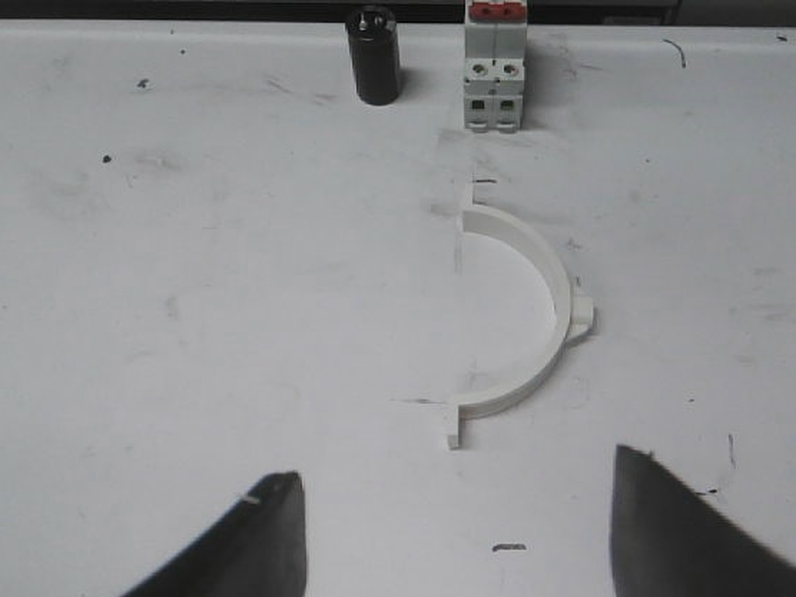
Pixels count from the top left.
What two moves in the plane at right angles to the fingers would put the TCP in line with the breaker located at [493, 25]?

Shift 1.9cm to the right and 9.0cm up.

Question for the scene: gripper goes 74cm ahead in its facing direction — is the breaker located at [493, 25] still beyond it?

No.

